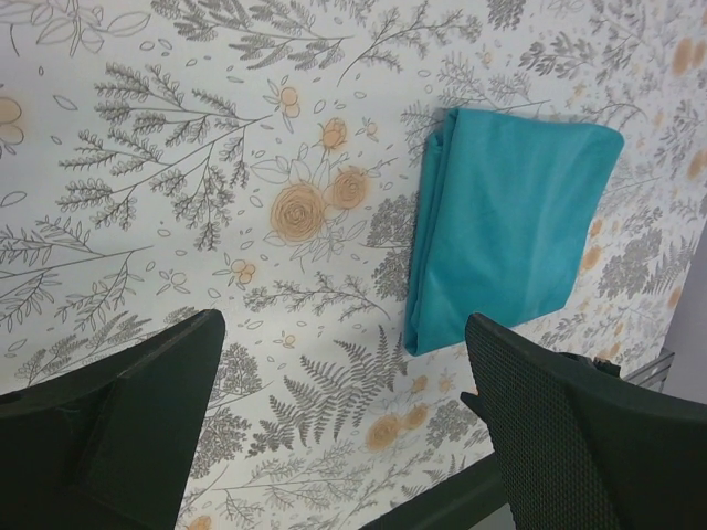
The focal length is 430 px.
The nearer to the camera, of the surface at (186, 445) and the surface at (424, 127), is the surface at (186, 445).
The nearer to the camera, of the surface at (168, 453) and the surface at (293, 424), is the surface at (168, 453).
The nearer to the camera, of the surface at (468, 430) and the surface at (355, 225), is the surface at (355, 225).
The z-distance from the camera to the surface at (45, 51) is 19.0 cm.
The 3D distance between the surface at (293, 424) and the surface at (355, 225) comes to 16.5 cm.
